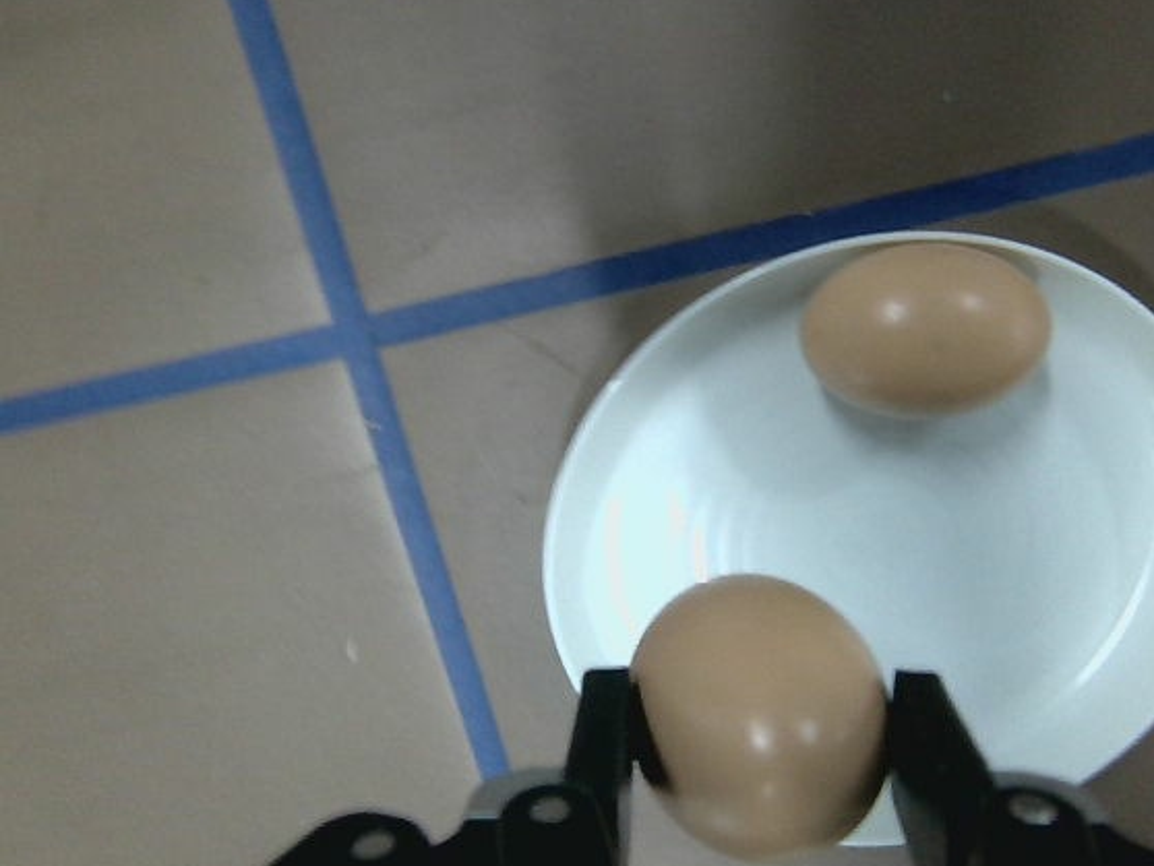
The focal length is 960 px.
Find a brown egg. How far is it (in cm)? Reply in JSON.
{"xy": [757, 709], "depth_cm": 13.9}
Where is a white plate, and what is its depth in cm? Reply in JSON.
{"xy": [1033, 542], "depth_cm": 26.8}
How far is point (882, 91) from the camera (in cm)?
23.5
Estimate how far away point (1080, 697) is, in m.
0.281
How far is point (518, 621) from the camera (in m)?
0.283
